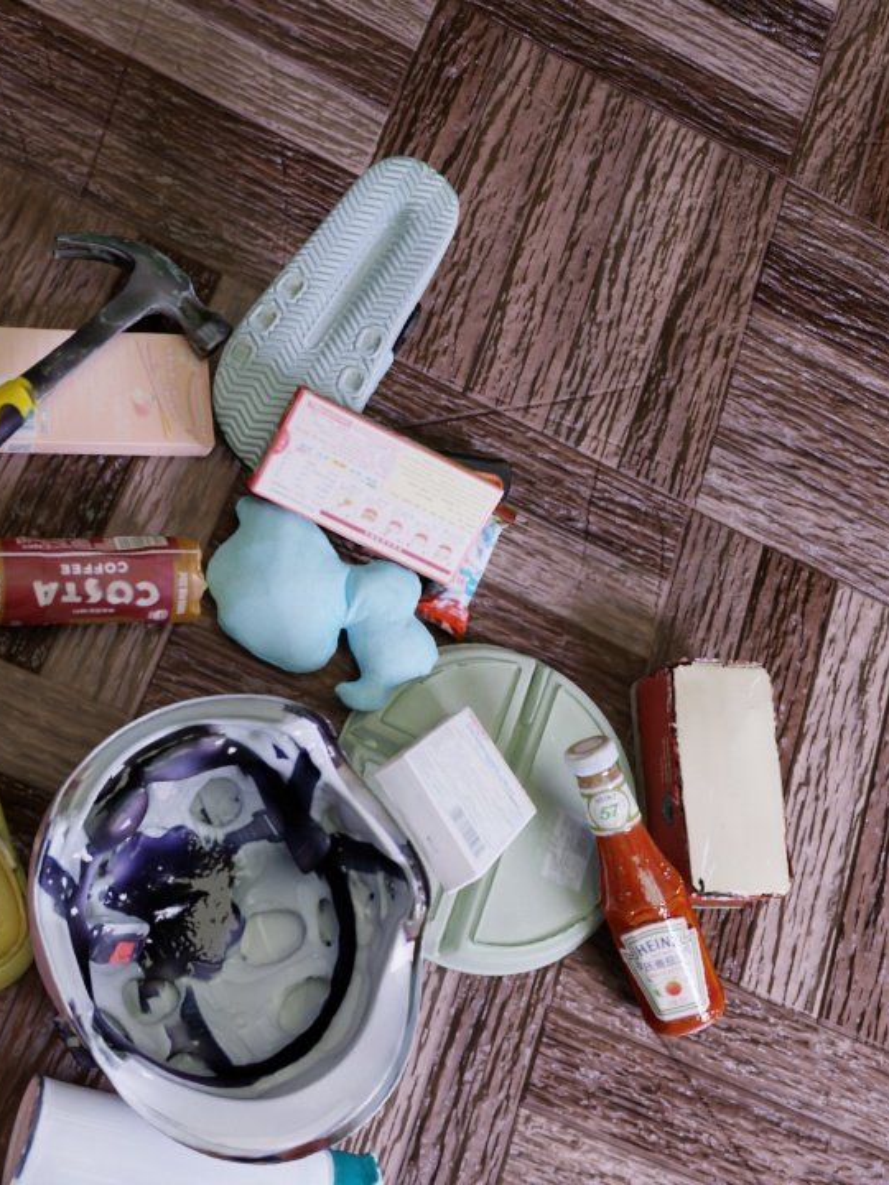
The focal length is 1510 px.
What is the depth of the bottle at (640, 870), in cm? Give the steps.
Edge pixels: (589, 737), (691, 1032)
Physical size across the view ≈ 20.7 cm
Apparent size = √((691 - 589)² + (1032 - 737)²) = 312 px
Depth = focal length × physical size / apparent size = 1510 × 20.7 / 312 = 100.2 cm
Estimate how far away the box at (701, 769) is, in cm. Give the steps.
Edge pixels: (698, 661), (723, 905)
Physical size across the view ≈ 17.2 cm
Apparent size = √((723 - 698)² + (905 - 661)²) = 245 px
Depth = focal length × physical size / apparent size = 1510 × 17.2 / 245 = 106.0 cm
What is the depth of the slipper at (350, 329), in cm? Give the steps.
Edge pixels: (449, 182), (232, 451)
Physical size across the view ≈ 24.2 cm
Apparent size = √((449 - 232)² + (451 - 182)²) = 346 px
Depth = focal length × physical size / apparent size = 1510 × 24.2 / 346 = 105.6 cm
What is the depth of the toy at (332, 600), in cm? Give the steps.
Edge pixels: (212, 554), (434, 665)
Physical size across the view ≈ 16.8 cm
Apparent size = √((434 - 212)² + (665 - 554)²) = 248 px
Depth = focal length × physical size / apparent size = 1510 × 16.8 / 248 = 102.3 cm
